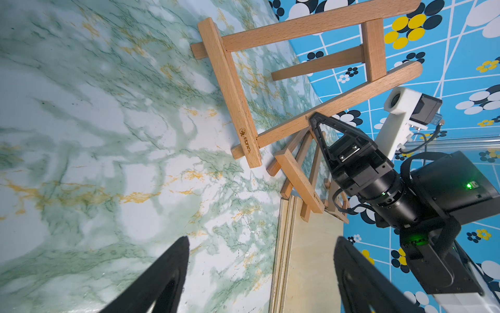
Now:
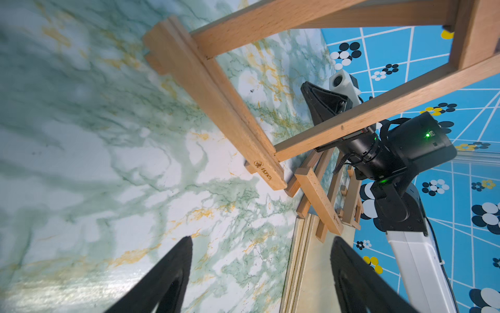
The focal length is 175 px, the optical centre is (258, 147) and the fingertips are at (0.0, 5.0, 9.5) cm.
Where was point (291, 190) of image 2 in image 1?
[272, 169]
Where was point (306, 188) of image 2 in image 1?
[289, 172]
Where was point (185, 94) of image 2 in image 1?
[178, 77]
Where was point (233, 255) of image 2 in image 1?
[223, 219]
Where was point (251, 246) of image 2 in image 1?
[239, 215]
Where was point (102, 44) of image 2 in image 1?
[119, 37]
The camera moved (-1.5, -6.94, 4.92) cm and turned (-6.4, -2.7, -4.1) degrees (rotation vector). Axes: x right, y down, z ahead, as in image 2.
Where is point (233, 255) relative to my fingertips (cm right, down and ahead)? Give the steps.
Match in image 1: (223, 219)
Lens distortion: small
With the camera's turn undone = (223, 219) rotated by (6.4, 2.7, 4.1) degrees = (229, 194)
Shift in y = 194 - 255 = -61 px
Pixels from centre = 194 - 147 = 47 px
Depth = (focal length · move down - pixels from centre · move ahead) / shift = (175 · (-6.94) - 47 · 4.92) / (-61) = (-1214.5 - 231.24) / (-61) = -1445.74 / (-61) = 23.7 cm
Right of the camera ≈ -3.4 cm
Down from the camera ≈ 13.8 cm
From the fingertips = (right, down, depth) - fingertips = (-3.4, 13.8, 23.7) - (0.0, 5.0, 9.5) = (-3.4, 8.8, 14.2) cm
Would the fingertips close on that exact spot? no
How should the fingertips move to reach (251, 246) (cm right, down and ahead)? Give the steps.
Match in image 1: (239, 215)
Lens distortion: small
With the camera's turn undone = (239, 215) rotated by (6.4, 2.7, 4.1) degrees = (244, 192)
Shift in y = 192 - 246 = -54 px
Pixels from centre = 192 - 147 = 45 px
Depth = (focal length · move down - pixels from centre · move ahead) / shift = (175 · (-6.94) - 45 · 4.92) / (-54) = (-1214.5 - 221.4) / (-54) = -1435.9 / (-54) = 26.6 cm
Right of the camera ≈ -1.0 cm
Down from the camera ≈ 14.1 cm
From the fingertips = (right, down, depth) - fingertips = (-1.0, 14.1, 26.6) - (0.0, 5.0, 9.5) = (-1.0, 9.1, 17.1) cm
Would the fingertips close on that exact spot? no
